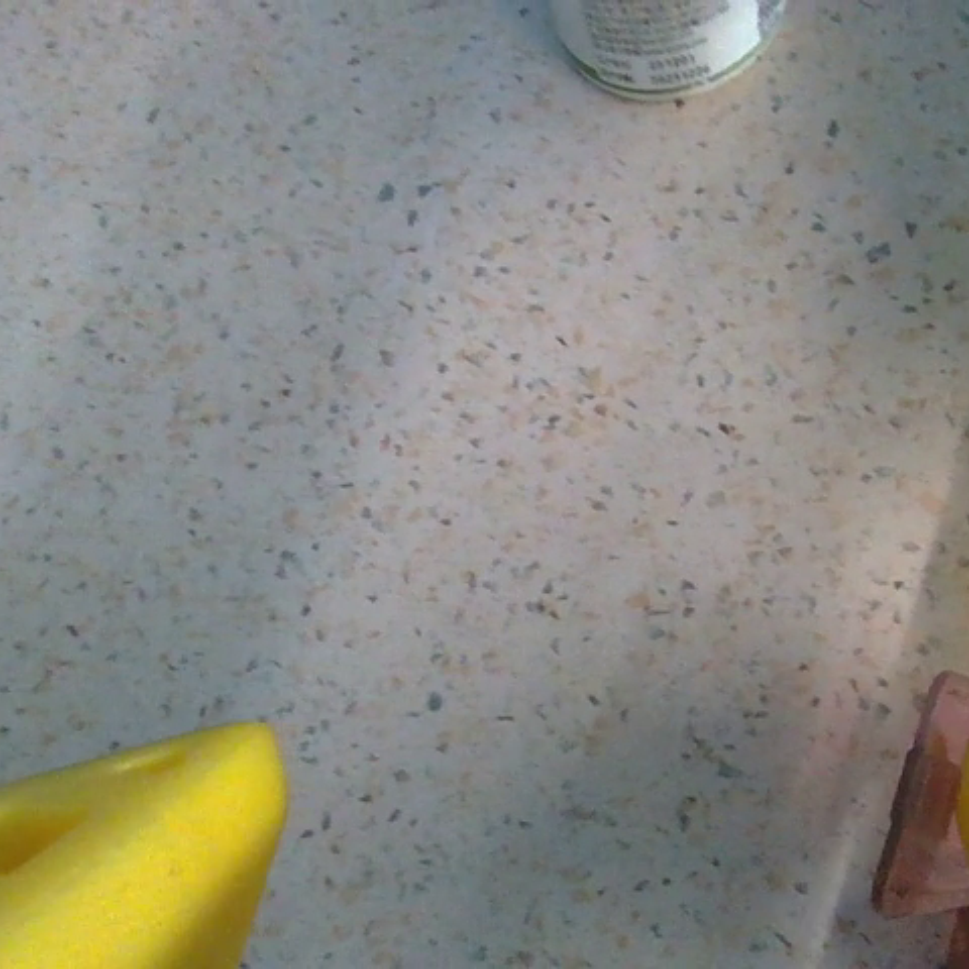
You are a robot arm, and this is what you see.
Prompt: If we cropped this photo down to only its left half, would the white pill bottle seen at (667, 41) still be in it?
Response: no

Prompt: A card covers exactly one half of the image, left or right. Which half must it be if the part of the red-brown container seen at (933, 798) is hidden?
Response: right

